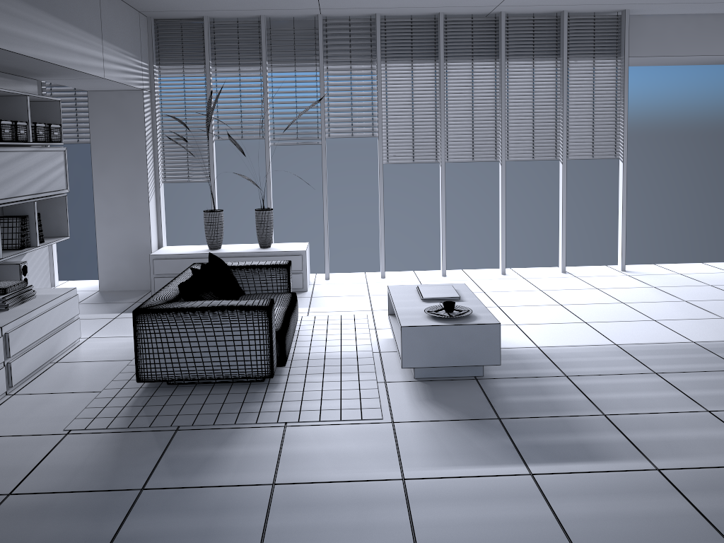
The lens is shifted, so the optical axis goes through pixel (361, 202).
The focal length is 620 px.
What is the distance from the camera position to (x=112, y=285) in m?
6.99

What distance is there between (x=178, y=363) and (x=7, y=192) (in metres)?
1.89

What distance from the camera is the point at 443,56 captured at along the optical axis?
281 inches

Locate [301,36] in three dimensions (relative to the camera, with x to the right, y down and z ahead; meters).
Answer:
(-0.72, -1.97, 7.40)

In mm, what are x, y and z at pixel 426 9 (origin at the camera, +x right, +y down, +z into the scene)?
(721, -2146, 6941)

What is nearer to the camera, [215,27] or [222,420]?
[222,420]

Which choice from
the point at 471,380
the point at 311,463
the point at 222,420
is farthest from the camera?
the point at 471,380

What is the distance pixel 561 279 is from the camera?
7.06 metres

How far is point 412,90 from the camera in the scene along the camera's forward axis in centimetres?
728

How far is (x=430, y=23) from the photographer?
7.22 meters

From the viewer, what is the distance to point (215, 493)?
2821mm

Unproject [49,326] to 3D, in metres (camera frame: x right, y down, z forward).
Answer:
(-2.30, 0.91, 4.59)

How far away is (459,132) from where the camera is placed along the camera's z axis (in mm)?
7362

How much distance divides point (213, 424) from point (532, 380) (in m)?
2.04

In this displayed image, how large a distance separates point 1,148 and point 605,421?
4387mm

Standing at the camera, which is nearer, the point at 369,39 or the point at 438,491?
the point at 438,491

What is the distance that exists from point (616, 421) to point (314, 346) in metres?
2.27

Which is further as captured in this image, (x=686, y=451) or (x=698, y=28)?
(x=698, y=28)

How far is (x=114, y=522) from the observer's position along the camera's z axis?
2.62m

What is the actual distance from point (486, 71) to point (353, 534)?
579cm

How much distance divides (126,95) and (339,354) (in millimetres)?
3959

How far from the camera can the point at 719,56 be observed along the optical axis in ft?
25.1

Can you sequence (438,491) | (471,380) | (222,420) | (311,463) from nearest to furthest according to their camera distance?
1. (438,491)
2. (311,463)
3. (222,420)
4. (471,380)
